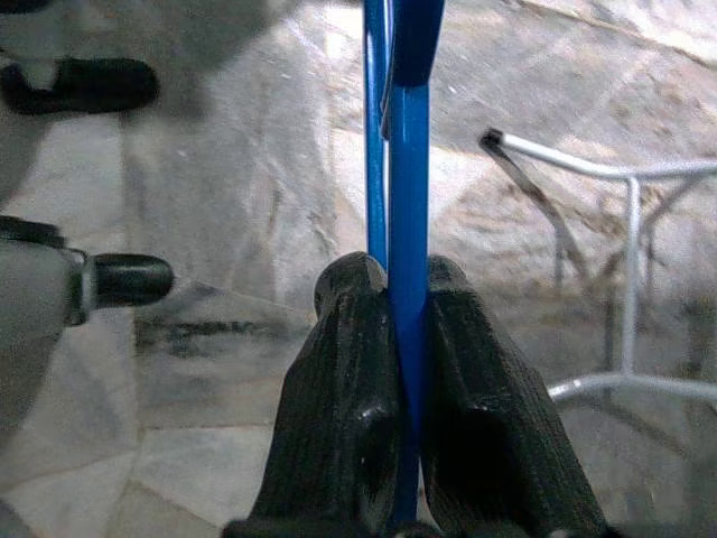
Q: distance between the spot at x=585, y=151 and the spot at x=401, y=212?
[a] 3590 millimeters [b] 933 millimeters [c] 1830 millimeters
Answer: [b] 933 millimeters
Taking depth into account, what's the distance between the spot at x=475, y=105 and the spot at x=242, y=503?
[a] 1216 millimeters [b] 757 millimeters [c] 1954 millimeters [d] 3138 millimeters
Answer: [b] 757 millimeters
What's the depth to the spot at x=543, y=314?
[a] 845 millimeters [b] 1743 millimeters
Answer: [a] 845 millimeters
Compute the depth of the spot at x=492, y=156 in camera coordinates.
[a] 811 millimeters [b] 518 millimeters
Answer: [a] 811 millimeters
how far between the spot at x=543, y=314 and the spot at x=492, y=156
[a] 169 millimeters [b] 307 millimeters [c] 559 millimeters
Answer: [b] 307 millimeters
